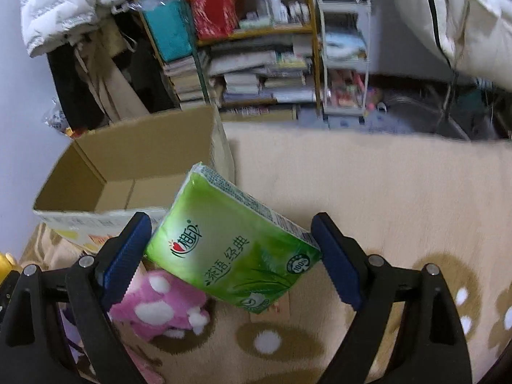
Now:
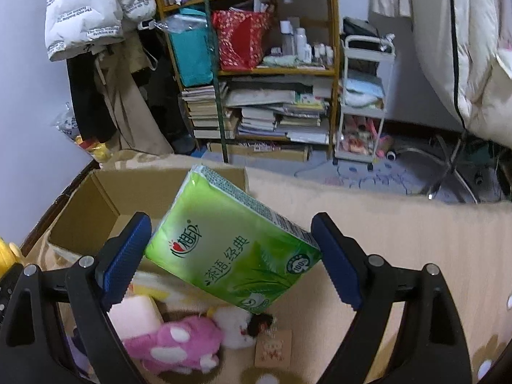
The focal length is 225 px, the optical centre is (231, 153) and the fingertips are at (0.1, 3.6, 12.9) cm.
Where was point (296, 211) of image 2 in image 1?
[281, 157]
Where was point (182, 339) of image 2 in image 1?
[164, 290]
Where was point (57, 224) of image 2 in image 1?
[42, 191]
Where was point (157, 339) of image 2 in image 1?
[140, 295]
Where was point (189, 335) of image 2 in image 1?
[171, 284]
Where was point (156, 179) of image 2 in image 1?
[132, 136]
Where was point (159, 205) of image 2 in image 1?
[141, 167]
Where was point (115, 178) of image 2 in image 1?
[94, 141]
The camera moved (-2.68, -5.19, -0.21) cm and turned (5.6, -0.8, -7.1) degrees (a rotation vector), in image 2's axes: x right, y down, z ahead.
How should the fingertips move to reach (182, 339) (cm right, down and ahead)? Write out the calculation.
Same point in image 1: (164, 290)
Lens distortion: significant, but it mostly cancels in the depth
Without the rotation = (164, 290) rotated by (-5.6, 0.8, 7.1) degrees = (144, 311)
Disparity in x = 144 - 182 = -38 px
Pixels from centre = 144 - 231 = -87 px
Depth = (focal length * move right - pixels from centre * move ahead) / disparity = (225 * (-2.68) - (-87) * (-0.21)) / (-38) = (-603 - 18.27) / (-38) = -621.27 / (-38) = 16.3 cm
Right of the camera ~ -4.9 cm
Down from the camera ~ 18.7 cm
From the fingertips = (right, down, depth) - fingertips = (-4.9, 18.7, 16.3) - (0.1, 3.6, 12.9) = (-5.0, 15.1, 3.4) cm
Between the fingers? no
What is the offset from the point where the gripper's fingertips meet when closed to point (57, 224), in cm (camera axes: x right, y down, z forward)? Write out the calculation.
Same point in image 1: (42, 191)
Lens distortion: too large to triangulate
Depth ~ 21.7 cm
Right of the camera ~ -22.9 cm
Down from the camera ~ 9.3 cm
From the fingertips = (right, down, depth) - fingertips = (-22.9, 9.3, 21.7) - (0.1, 3.6, 12.9) = (-23.0, 5.7, 8.8) cm
Between the fingers? no
